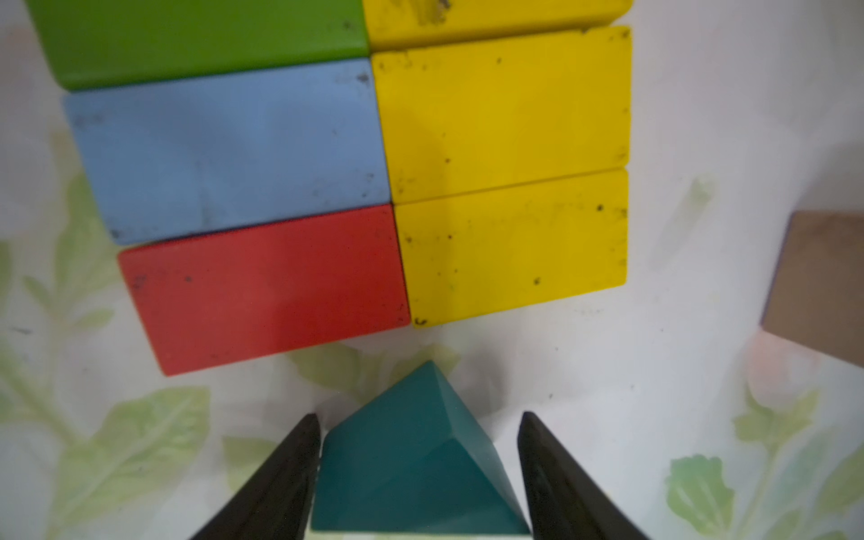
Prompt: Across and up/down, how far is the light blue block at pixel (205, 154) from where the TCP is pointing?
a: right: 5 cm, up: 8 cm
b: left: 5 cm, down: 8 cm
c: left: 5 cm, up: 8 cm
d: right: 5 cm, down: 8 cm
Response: c

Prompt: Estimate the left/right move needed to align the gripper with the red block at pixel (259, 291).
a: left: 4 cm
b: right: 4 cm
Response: a

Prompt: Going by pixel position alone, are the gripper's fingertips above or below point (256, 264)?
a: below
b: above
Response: a

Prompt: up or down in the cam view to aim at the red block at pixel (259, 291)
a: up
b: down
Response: a

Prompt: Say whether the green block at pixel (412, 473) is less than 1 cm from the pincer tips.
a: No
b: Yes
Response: a

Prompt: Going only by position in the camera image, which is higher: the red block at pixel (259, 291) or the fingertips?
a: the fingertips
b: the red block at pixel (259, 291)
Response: b

